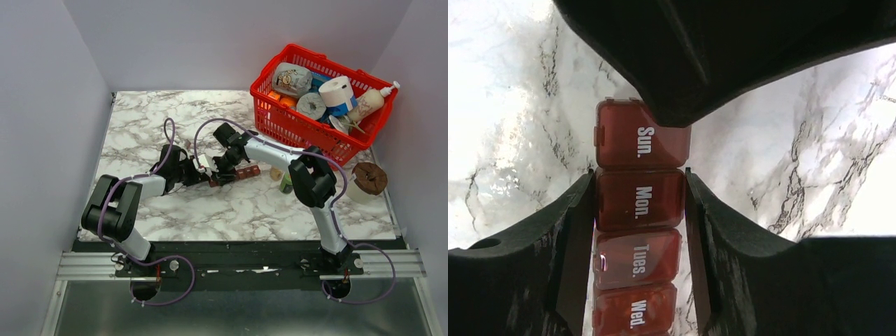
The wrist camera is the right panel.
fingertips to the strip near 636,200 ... 0.013 metres.
